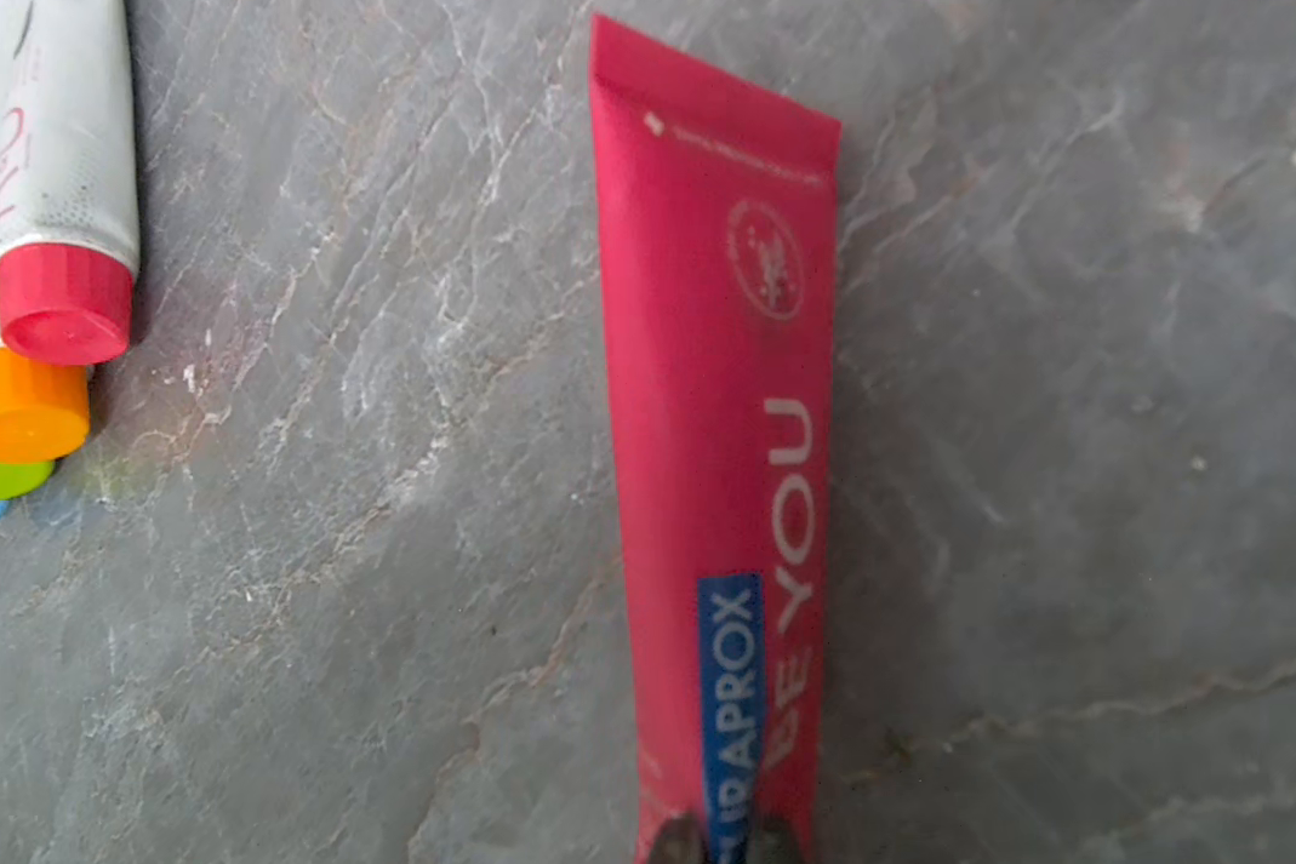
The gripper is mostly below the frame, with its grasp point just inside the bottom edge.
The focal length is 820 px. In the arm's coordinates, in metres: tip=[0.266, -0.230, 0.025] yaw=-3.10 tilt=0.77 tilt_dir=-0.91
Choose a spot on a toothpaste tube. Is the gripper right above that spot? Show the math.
Toothpaste tube: pixel (720, 412)
Spot straight below the gripper: (802, 789)
Error right in the picture ≈ 0.006 m, after correcting for the viewing angle (in raw pixels, the point is left of the landing spot)
Error up in the picture ≈ 0.047 m
Picture right, in the arm's axes = (cos(yaw), sin(yaw)) = (cos(-3.10), sin(-3.10)) = (-0.999, -0.042)
Picture up, in the arm's axes = (-sin(yaw), cos(yaw)) = (0.042, -0.999)
Move = error right · picture right + error up · picture up = 0.006 · (-0.999, -0.042) + 0.047 · (0.042, -0.999) = (-0.004, -0.047) m
Target = tip + move = (0.266, -0.230) + (-0.004, -0.047) = (0.262, -0.277) m
Distance to move = √((-0.004)² + (-0.047)²) = 0.047 m
Lined up (within 0.02 m)? 0.047 ≥ 0.02, so no
